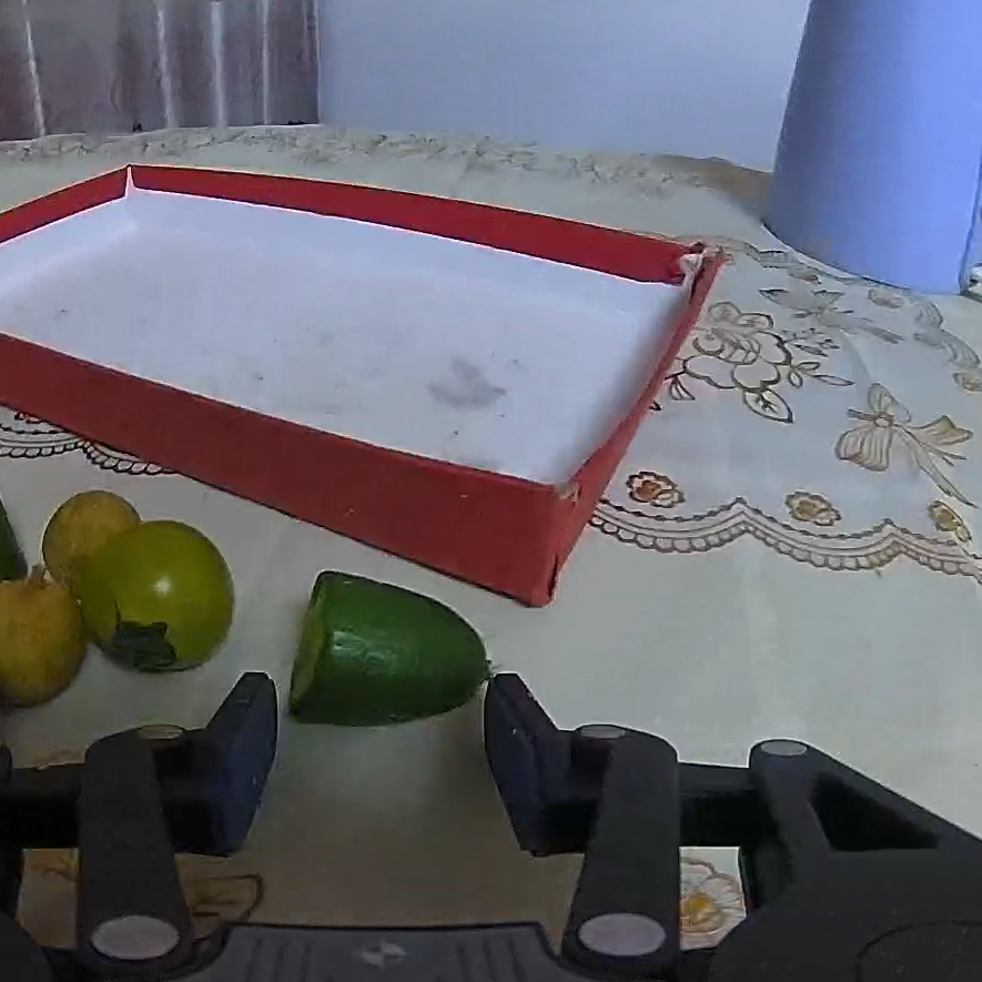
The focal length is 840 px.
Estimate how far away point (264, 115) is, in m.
1.30
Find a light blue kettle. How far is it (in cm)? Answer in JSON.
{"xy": [889, 183], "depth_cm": 38.8}
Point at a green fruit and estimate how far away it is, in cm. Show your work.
Location: (384, 655)
Edges: (379, 724), (408, 591)
Apparent size = √((408 - 379)² + (724 - 591)²) = 136 px
Actual size ≈ 2.8 cm
Distance from the camera = focal length · actual size / apparent size = 840 · 2.8 / 136 = 17.3 cm
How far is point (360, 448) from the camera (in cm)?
19.7
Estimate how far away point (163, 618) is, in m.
0.17
